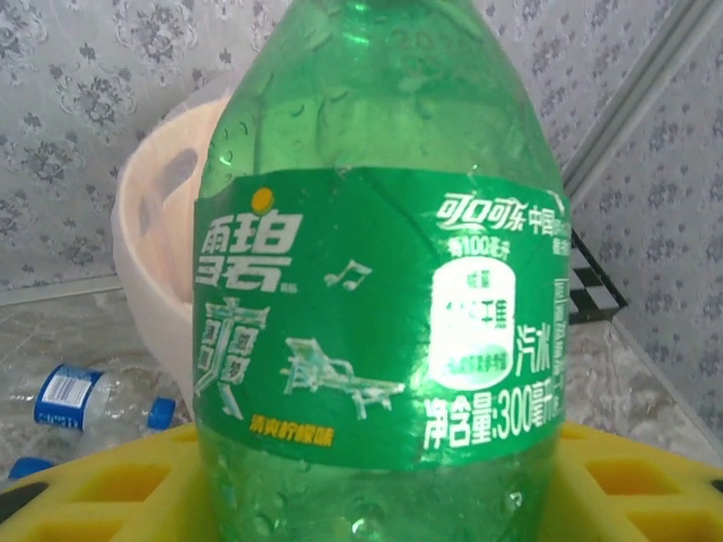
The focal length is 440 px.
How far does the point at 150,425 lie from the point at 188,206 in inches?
8.80

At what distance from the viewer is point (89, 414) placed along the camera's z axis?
0.401m

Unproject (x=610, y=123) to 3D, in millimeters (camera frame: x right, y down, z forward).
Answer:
(393, -239, 709)

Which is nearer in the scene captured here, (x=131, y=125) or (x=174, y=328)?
(x=174, y=328)

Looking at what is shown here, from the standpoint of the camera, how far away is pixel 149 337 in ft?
0.783

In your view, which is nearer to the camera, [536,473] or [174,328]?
[536,473]

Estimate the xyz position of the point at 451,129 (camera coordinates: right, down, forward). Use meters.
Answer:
(0.012, -0.020, 0.062)

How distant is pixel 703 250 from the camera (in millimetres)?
637

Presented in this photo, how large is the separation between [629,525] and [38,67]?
1.613ft

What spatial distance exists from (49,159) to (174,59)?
0.163 m

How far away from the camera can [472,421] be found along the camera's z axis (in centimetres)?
5.6

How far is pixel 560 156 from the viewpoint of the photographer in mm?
757

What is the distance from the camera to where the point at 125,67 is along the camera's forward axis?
399 millimetres

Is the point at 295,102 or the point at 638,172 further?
the point at 638,172

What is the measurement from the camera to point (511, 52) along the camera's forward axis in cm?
55.0

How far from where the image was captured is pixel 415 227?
0.055m

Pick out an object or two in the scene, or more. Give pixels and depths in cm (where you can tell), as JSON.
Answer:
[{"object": "clear bottle", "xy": [77, 395]}, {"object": "tabletop", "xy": [68, 328], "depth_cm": 50.0}]
